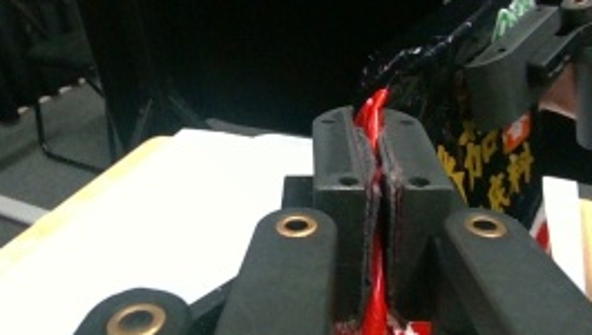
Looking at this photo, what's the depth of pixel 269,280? approximately 6.3 cm
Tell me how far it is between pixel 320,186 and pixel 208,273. approximately 39.7 cm
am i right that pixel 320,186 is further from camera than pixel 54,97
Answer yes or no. no
